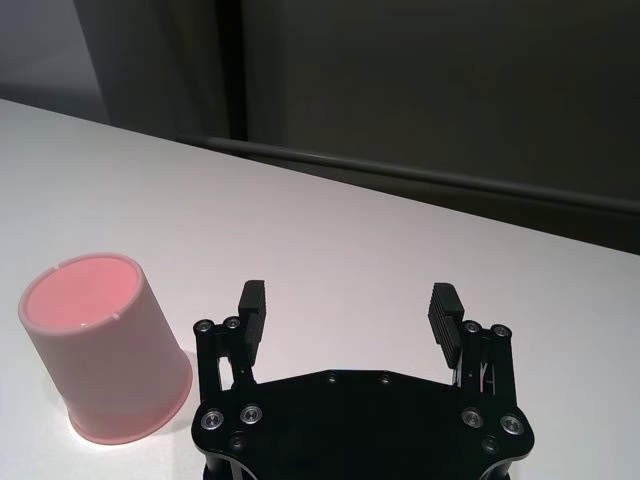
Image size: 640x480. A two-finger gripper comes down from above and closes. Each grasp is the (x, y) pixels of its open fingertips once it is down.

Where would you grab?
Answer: [[18, 376], [176, 300]]

